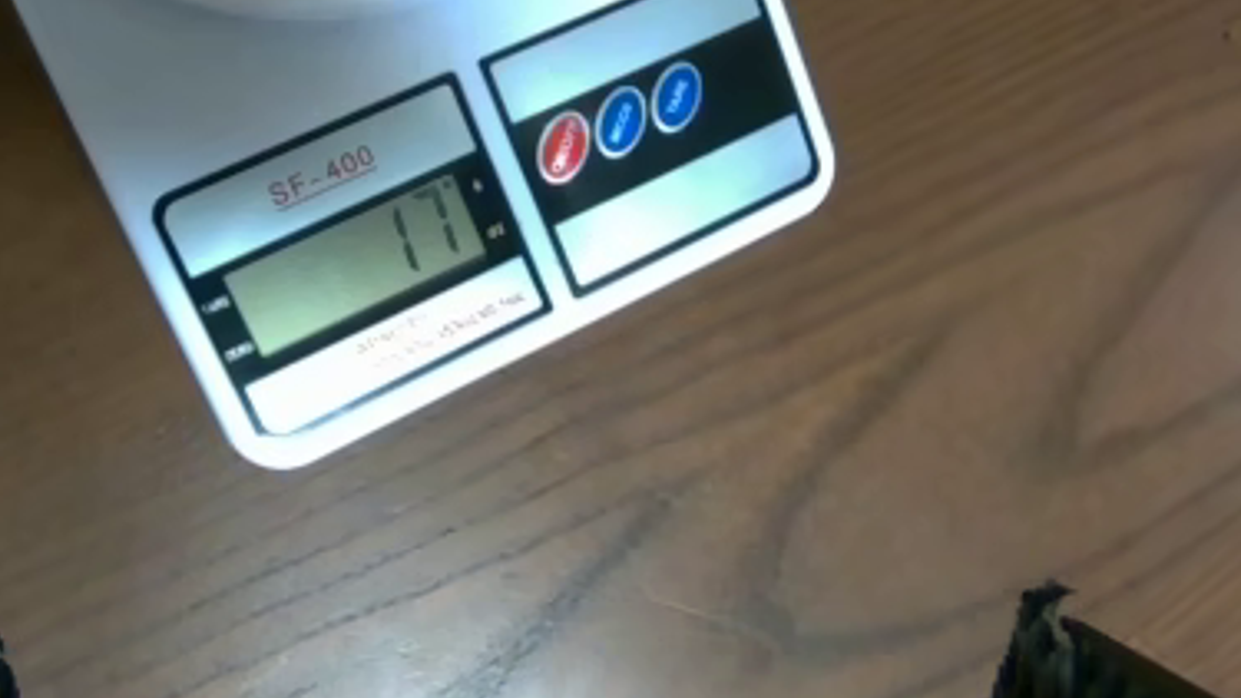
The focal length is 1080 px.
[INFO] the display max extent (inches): 2
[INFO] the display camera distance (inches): 9
